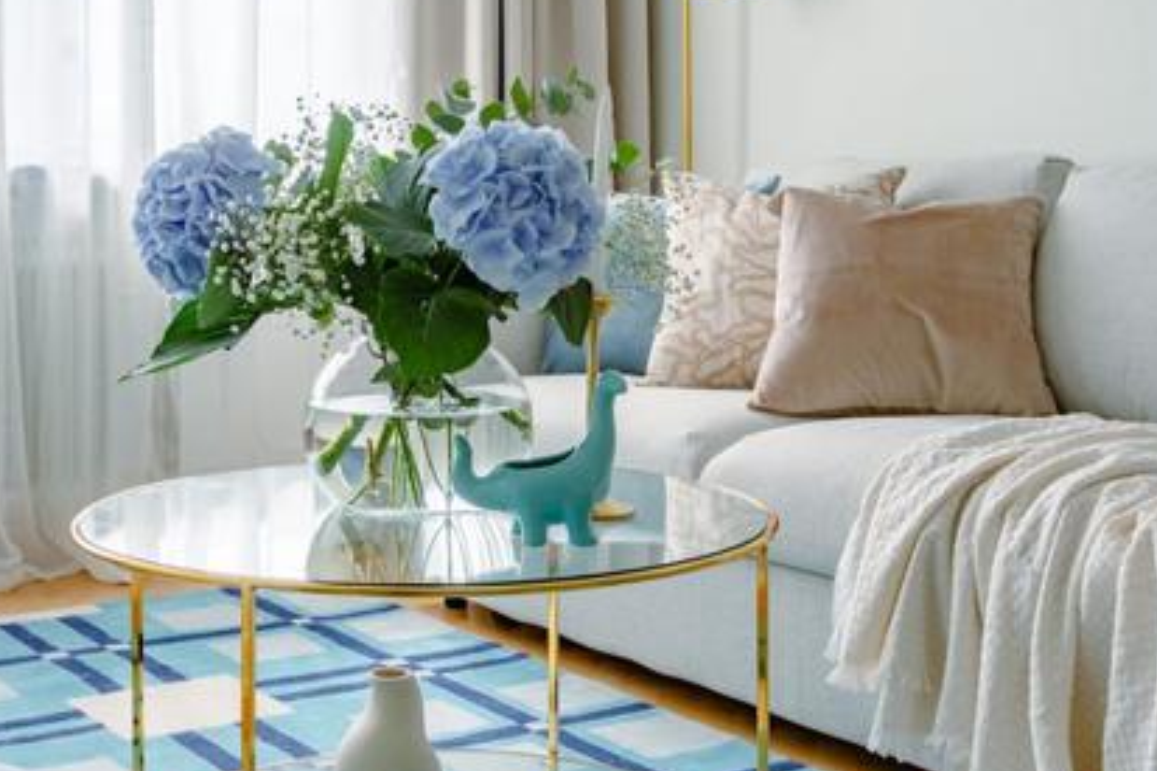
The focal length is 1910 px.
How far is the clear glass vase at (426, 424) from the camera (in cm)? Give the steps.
Edge pixels: (306, 423), (533, 423)
True span ≈ 24.8 cm
Apparent span = 533 − 306 = 227 px
Distance from the camera = focal length × true span ÷ apparent span = 1910 × 24.8 ÷ 227 = 208.7 cm
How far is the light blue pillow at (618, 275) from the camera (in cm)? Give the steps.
Edge pixels: (631, 192), (577, 373)
True span ≈ 21.1 cm
Apparent span = √((631 − 577)² + (373 − 192)²) = 189 px
Distance from the camera = focal length × true span ÷ apparent span = 1910 × 21.1 ÷ 189 = 213.2 cm
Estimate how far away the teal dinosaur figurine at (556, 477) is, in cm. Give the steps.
Edge pixels: (451, 456), (615, 456)
True span ≈ 17.5 cm
Apparent span = 615 − 451 = 164 px
Distance from the camera = focal length × true span ÷ apparent span = 1910 × 17.5 ÷ 164 = 203.8 cm
